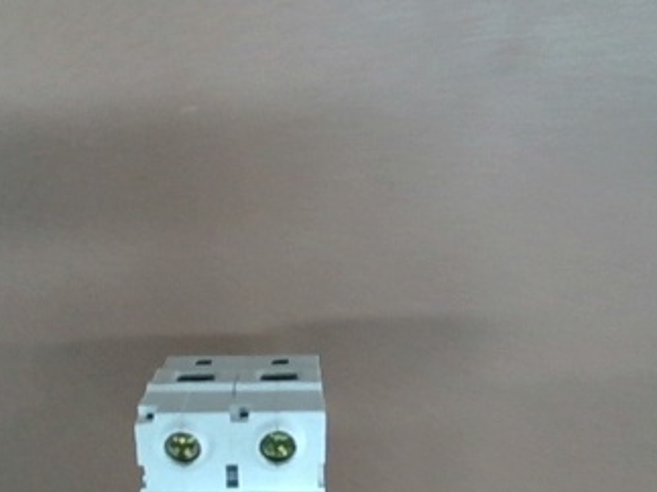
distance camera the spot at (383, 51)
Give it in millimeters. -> 205 mm
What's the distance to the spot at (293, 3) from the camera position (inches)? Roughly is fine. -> 8 in
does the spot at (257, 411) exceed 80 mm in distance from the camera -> Yes
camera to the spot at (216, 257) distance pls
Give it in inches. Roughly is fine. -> 8 in
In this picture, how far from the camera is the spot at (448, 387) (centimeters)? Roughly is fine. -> 22 cm
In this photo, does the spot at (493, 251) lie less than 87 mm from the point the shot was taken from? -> No
